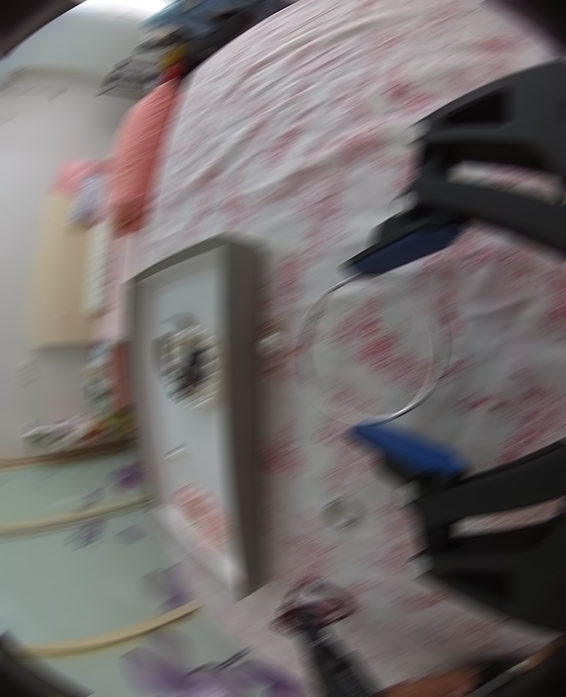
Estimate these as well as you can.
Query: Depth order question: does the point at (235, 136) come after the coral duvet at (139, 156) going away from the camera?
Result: Nope
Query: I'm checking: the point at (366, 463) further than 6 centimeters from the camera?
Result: Yep
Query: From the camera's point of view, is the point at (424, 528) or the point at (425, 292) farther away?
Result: The point at (425, 292)
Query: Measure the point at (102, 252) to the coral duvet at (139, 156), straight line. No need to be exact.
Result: 83 centimeters
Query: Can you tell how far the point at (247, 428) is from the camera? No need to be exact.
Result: 17 centimeters
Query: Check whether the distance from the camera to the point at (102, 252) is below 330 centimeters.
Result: Yep
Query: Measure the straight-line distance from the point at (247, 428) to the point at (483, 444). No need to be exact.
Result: 14 centimeters
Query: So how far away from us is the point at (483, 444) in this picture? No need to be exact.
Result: 9 centimeters
